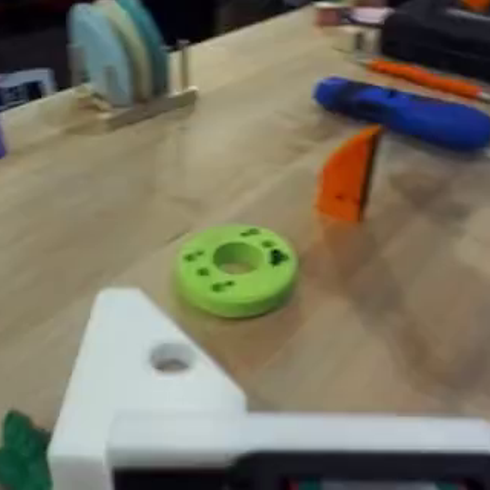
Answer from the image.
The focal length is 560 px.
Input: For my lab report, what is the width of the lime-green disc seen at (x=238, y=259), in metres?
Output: 0.087 metres
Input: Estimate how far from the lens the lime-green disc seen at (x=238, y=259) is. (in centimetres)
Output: 43.1 centimetres
